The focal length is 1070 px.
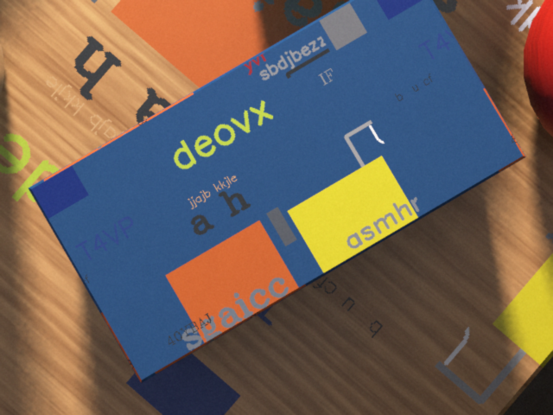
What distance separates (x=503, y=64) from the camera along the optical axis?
0.396 m

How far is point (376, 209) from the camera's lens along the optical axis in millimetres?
319

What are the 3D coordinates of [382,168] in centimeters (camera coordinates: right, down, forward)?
(3.2, -1.2, 32.0)

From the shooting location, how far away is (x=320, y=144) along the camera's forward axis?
320 mm

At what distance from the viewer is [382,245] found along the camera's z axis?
1.293 ft

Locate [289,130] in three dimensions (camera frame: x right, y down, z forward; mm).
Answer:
(4, -23, 320)

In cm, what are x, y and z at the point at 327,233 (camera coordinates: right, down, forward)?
(1.5, 0.8, 31.9)

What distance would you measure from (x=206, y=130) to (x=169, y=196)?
23mm

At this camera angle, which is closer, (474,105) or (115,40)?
(474,105)

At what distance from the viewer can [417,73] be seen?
0.321m

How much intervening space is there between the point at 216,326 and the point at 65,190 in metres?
0.060

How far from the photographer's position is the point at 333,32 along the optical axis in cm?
32.1

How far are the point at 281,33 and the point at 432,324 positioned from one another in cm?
12.1

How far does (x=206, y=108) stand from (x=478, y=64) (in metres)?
0.124

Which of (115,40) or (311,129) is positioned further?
(115,40)

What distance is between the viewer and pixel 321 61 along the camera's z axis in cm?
32.1

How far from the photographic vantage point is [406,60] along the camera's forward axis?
12.64 inches

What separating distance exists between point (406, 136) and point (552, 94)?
0.060 metres

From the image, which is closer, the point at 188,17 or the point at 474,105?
the point at 474,105

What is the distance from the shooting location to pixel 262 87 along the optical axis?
321mm

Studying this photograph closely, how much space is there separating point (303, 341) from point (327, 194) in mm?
90
